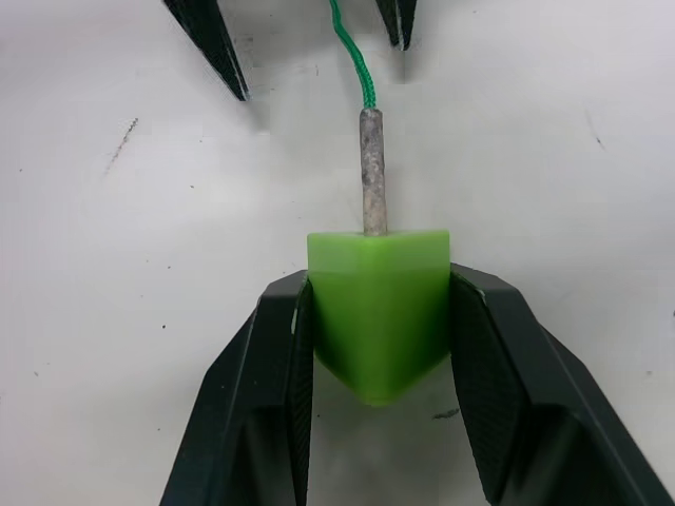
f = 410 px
- depth of the light green block at (379, 307): 73 millimetres
- point (317, 237) depth (from camera): 87 millimetres
- point (170, 100)/point (459, 347) farther from lens: Point (170, 100)
- depth to point (149, 67): 122 millimetres
- depth at point (254, 180): 108 millimetres
- measured depth of point (216, 324): 98 millimetres
- camera depth of point (532, 21): 117 millimetres
